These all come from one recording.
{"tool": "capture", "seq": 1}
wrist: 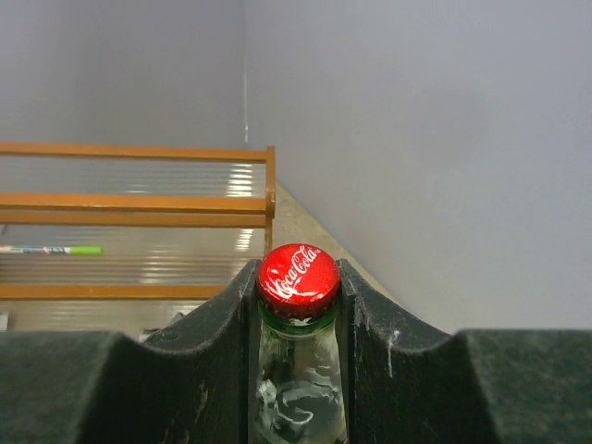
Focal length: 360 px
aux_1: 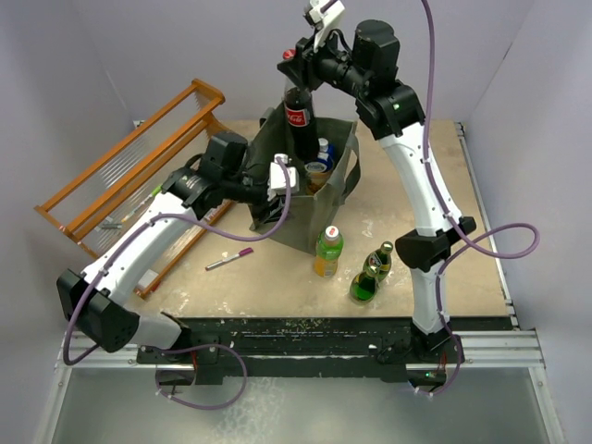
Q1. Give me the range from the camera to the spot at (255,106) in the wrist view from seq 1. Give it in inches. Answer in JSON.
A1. {"value_in": 31.7}

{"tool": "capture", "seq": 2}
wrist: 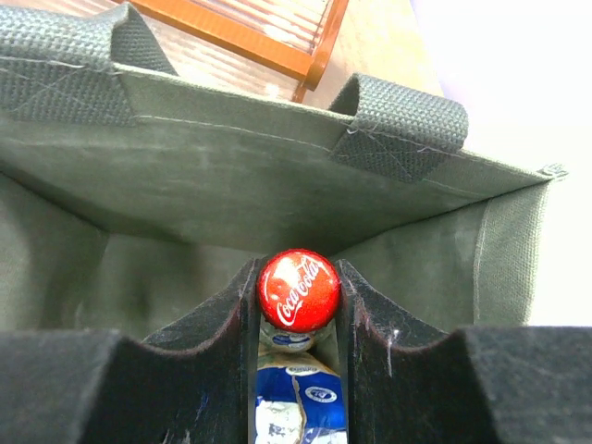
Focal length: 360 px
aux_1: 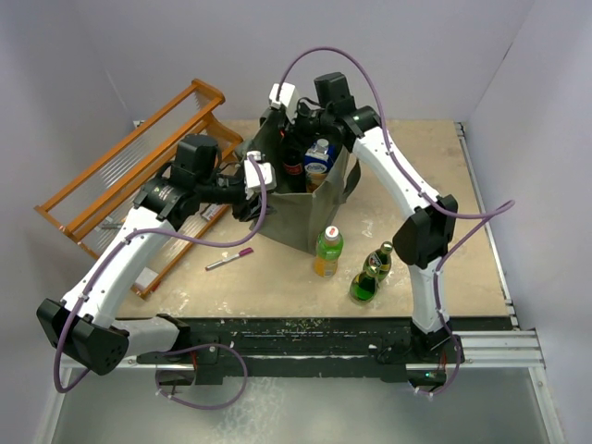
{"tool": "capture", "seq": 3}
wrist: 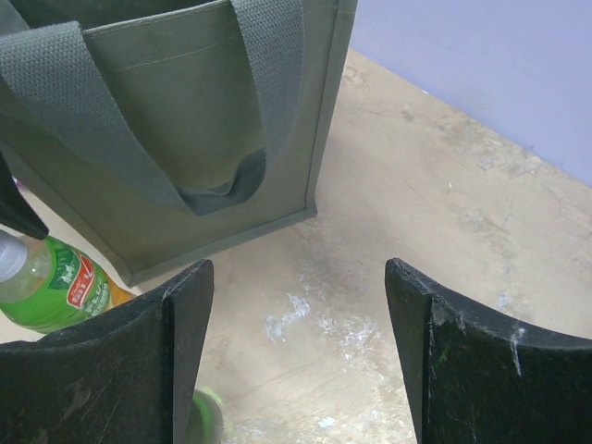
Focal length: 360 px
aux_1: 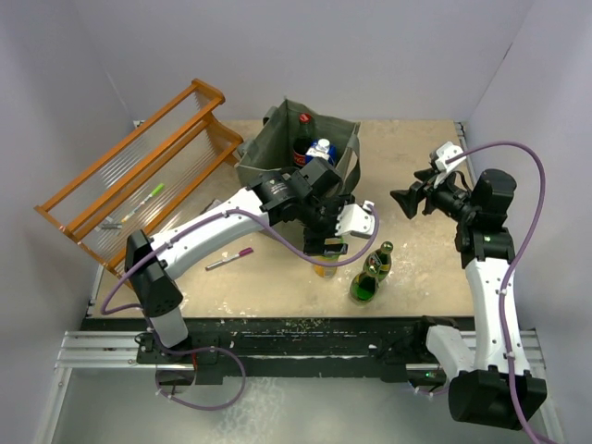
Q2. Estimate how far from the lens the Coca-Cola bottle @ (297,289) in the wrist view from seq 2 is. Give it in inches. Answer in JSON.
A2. {"value_in": 4.4}

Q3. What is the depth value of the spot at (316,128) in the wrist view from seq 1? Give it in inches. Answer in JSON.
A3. {"value_in": 26.3}

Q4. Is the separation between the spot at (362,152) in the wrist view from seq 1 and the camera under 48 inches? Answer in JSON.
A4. {"value": true}

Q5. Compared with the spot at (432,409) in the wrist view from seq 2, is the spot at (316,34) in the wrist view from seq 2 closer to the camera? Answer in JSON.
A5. {"value": false}

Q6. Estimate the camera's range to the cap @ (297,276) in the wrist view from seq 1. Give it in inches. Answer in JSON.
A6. {"value_in": 4.3}

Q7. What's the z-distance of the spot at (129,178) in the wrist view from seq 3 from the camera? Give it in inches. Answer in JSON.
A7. {"value_in": 9.4}

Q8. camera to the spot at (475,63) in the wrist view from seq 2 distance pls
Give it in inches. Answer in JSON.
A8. {"value_in": 17.1}

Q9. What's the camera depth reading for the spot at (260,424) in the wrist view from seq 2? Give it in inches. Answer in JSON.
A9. {"value_in": 6.3}

